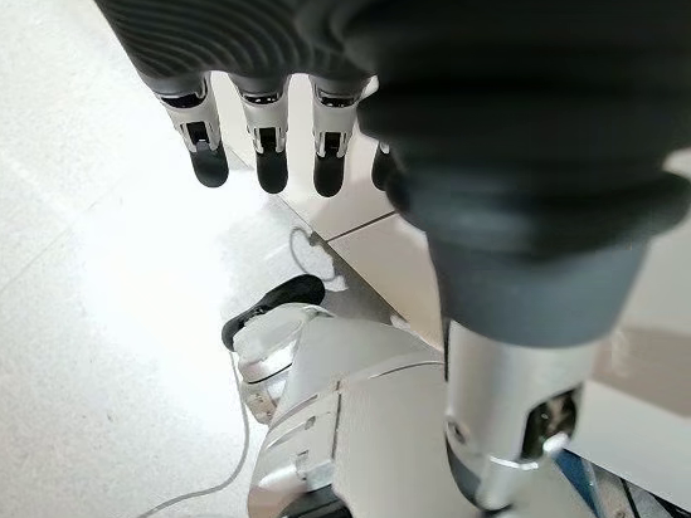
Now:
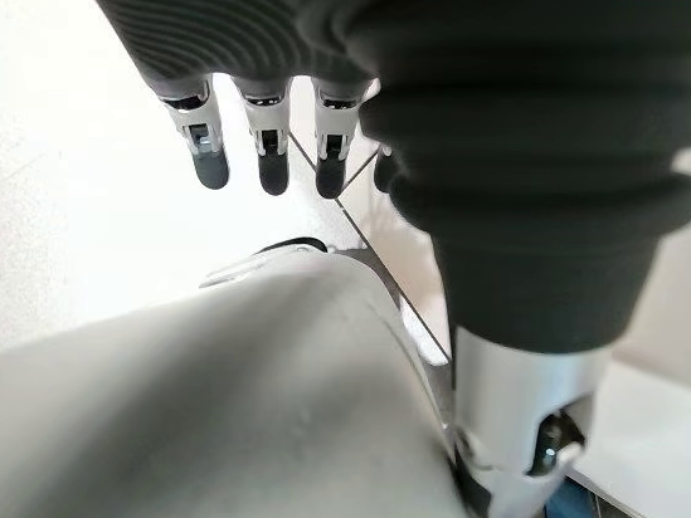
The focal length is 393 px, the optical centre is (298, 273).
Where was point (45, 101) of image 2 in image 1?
[38, 198]
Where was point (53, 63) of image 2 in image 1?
[37, 161]
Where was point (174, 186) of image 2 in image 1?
[175, 254]
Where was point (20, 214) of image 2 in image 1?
[36, 308]
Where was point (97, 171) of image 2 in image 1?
[101, 254]
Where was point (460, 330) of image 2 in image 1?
on the gripper
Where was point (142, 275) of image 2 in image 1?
[162, 341]
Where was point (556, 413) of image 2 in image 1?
on the gripper
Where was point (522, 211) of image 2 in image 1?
on the gripper
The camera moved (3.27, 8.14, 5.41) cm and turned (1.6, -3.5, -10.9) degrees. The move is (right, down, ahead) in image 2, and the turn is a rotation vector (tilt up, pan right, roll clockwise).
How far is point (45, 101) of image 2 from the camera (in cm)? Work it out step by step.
Match in image 1: (38, 198)
Lens distortion: small
Without the rotation = (38, 198) rotated by (-1.6, 3.5, 10.9) degrees = (89, 168)
Parallax in y = 168 - 101 = 67 px
Pixels from centre = 168 - 273 = -105 px
Depth = (focal length · move down - pixels from centre · move ahead) / parallax = (393 · 8.14 - (-105) · 5.41) / 67 = (3199.02 - (-568.05)) / 67 = 3767.07 / 67 = 56.2 cm
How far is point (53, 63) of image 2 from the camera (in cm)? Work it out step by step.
Match in image 1: (37, 161)
Lens distortion: small
Without the rotation = (37, 161) rotated by (-1.6, 3.5, 10.9) degrees = (96, 134)
Parallax in y = 134 - 63 = 71 px
Pixels from centre = 134 - 273 = -139 px
Depth = (focal length · move down - pixels from centre · move ahead) / parallax = (393 · 8.14 - (-139) · 5.41) / 71 = (3199.02 - (-751.99)) / 71 = 3951.01 / 71 = 55.6 cm
